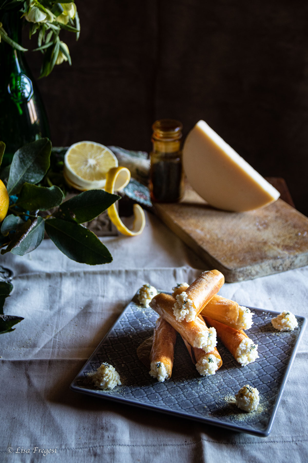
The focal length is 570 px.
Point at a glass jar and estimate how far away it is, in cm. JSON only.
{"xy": [166, 161], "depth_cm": 79.3}
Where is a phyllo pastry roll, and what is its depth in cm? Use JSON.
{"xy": [183, 327], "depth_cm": 52.6}
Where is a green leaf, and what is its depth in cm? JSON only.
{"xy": [77, 242], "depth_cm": 58.1}
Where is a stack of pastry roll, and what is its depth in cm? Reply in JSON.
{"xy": [195, 326], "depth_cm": 52.2}
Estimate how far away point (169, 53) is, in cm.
107.7
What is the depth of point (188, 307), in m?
0.523
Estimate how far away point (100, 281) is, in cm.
66.8
